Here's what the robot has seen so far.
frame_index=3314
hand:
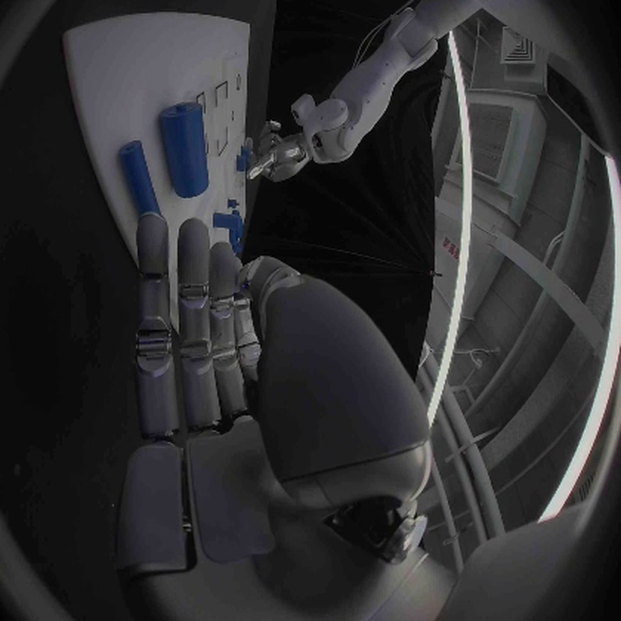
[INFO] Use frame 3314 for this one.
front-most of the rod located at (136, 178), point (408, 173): the rod located at (136, 178)
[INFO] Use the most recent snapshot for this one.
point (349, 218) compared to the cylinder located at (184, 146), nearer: the cylinder located at (184, 146)
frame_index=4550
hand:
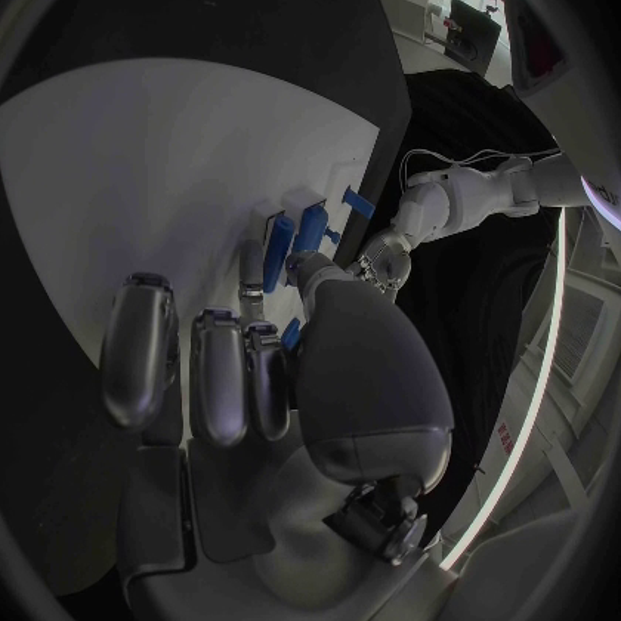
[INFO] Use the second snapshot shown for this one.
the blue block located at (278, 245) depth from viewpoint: 129mm
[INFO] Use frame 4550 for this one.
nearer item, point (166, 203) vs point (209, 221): point (166, 203)
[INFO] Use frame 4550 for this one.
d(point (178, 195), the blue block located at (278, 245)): 71mm
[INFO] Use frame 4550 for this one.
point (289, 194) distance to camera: 144mm
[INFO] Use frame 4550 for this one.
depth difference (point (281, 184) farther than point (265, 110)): 46mm
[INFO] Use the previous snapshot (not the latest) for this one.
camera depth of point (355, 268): 1065mm
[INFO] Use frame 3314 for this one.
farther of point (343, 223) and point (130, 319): point (343, 223)
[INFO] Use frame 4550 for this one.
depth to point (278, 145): 107mm
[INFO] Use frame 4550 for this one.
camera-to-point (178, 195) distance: 68mm
